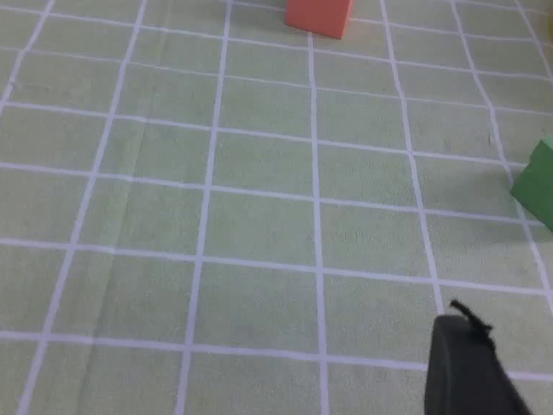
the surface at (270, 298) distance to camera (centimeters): 25.1
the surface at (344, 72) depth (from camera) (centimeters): 36.1
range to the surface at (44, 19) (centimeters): 35.2
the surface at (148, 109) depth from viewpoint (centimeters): 31.5
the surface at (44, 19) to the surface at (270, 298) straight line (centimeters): 20.8
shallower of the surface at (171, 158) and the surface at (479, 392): surface at (479, 392)
